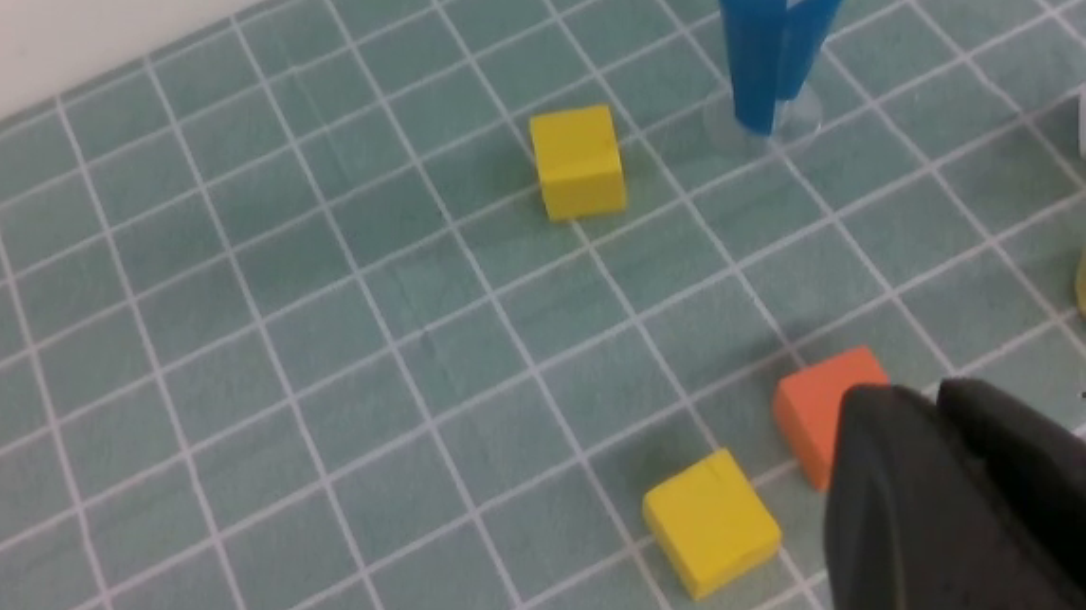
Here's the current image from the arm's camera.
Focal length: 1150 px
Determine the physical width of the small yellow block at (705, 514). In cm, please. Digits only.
3.8

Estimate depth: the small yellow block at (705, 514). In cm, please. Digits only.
41.4

